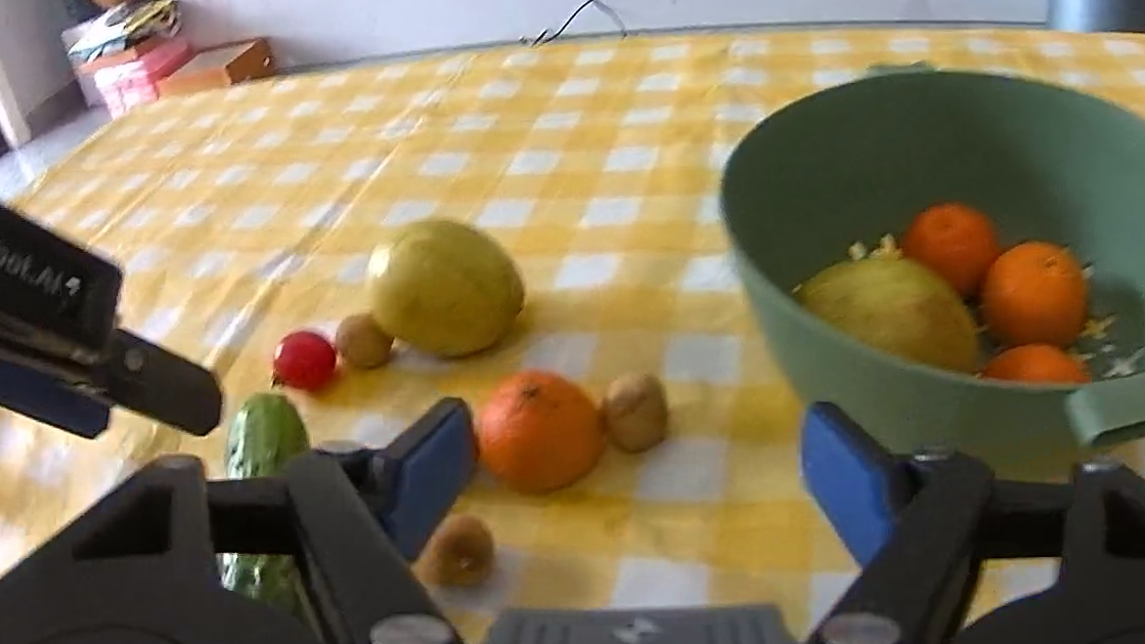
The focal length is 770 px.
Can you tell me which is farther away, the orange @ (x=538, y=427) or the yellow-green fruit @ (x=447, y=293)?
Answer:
Between the orange @ (x=538, y=427) and the yellow-green fruit @ (x=447, y=293), the object deeper in the scene is the yellow-green fruit.
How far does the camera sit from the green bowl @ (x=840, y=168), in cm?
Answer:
Relative to the camera, the green bowl @ (x=840, y=168) sits at a depth of 32.8 cm.
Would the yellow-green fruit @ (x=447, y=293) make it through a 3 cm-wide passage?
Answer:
nope
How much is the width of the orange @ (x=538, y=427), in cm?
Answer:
The breadth of the orange @ (x=538, y=427) is about 4.3 cm.
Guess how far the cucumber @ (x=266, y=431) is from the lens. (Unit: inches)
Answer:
Measured from the camera, the cucumber @ (x=266, y=431) is 10.1 in away.
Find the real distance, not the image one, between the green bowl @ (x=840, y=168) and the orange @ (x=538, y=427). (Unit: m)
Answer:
Measured point to point, the green bowl @ (x=840, y=168) and the orange @ (x=538, y=427) are 0.171 m apart.
